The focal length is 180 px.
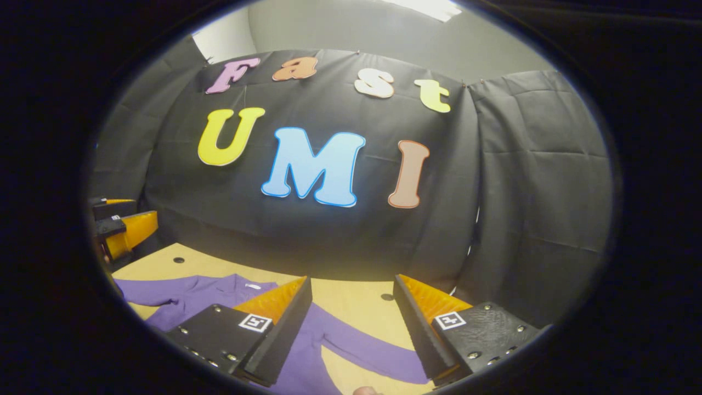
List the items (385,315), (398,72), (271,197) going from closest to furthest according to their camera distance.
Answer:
(385,315) → (271,197) → (398,72)

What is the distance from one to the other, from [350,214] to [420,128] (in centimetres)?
51.4

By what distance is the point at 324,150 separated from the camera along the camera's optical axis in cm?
59.6

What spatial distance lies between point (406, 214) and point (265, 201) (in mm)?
546

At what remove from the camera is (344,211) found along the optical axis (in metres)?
0.63

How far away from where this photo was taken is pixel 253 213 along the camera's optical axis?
58.1cm

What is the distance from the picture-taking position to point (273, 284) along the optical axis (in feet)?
1.59

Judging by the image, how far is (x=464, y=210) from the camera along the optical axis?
676 millimetres

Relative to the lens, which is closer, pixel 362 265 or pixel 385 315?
pixel 385 315

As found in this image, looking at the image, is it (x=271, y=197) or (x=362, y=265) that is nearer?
(x=271, y=197)

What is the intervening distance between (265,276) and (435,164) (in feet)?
2.82

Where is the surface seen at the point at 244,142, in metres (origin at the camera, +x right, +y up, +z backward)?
(-0.416, 0.263, -0.555)

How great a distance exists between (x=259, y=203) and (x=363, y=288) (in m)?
0.53

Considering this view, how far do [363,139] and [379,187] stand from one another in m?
0.22

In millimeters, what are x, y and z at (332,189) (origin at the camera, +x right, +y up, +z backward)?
(-66, 50, -604)

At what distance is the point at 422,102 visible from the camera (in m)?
0.67

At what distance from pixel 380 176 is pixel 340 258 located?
1.258 ft

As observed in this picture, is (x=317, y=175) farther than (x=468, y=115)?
No

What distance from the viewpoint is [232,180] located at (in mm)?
560

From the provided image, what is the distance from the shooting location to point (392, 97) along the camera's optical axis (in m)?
0.65

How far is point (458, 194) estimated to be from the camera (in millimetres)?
680

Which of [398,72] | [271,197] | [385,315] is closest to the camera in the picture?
[385,315]

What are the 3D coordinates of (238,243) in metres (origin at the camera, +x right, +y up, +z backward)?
(-0.449, -0.184, -0.577)
